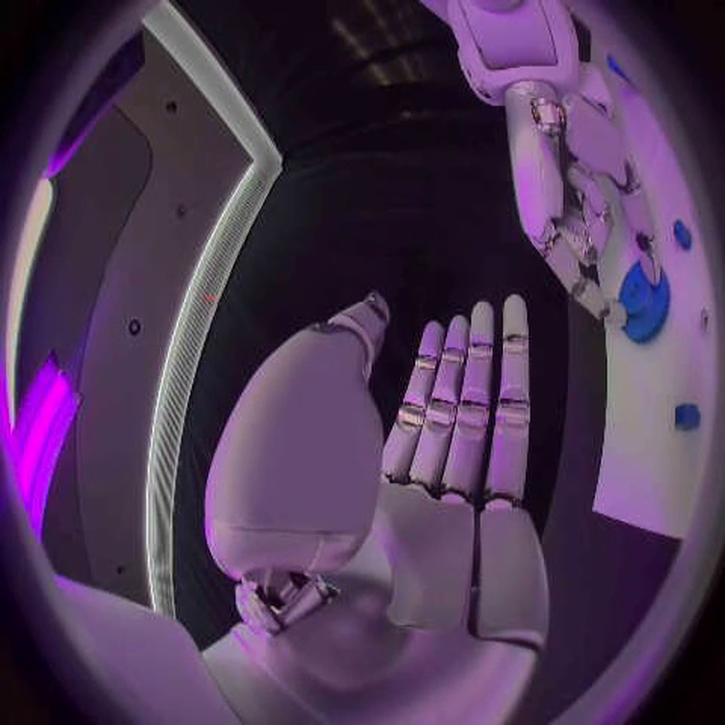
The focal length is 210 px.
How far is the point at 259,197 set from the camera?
112.3cm

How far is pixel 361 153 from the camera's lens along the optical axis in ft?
3.035
